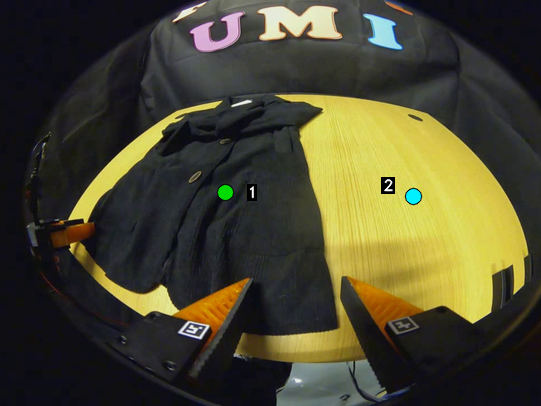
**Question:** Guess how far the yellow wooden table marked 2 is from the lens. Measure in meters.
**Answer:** approximately 0.195 m

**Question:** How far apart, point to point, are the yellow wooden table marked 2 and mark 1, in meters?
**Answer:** approximately 0.247 m

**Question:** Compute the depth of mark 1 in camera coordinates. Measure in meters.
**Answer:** approximately 0.228 m

